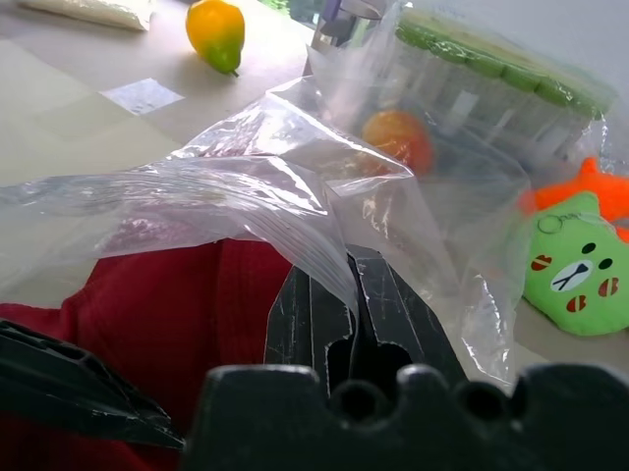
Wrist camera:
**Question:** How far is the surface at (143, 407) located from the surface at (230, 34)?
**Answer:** 36.8 centimetres.

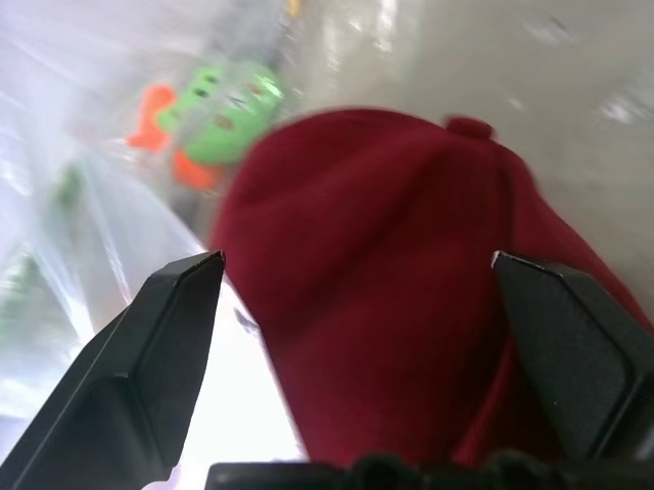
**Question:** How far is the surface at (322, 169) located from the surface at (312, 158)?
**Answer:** 0.6 centimetres.

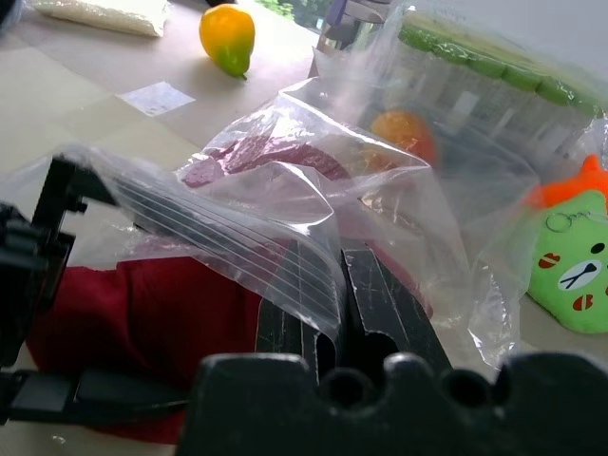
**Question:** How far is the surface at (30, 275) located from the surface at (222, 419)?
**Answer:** 9.5 centimetres.

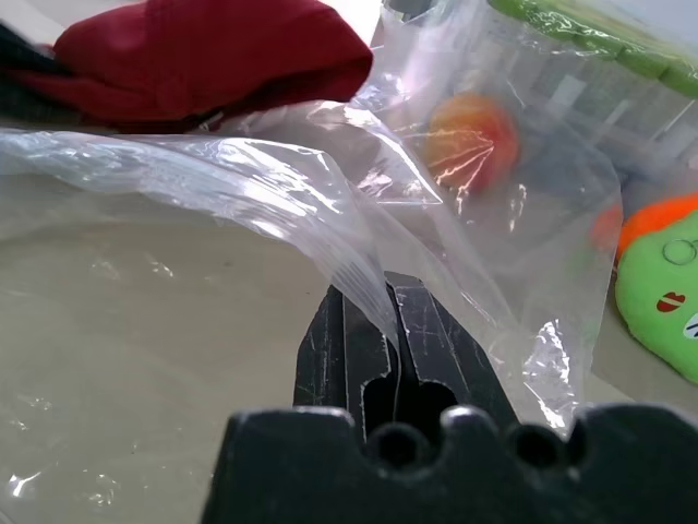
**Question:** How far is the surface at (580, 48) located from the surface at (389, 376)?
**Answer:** 26.5 centimetres.

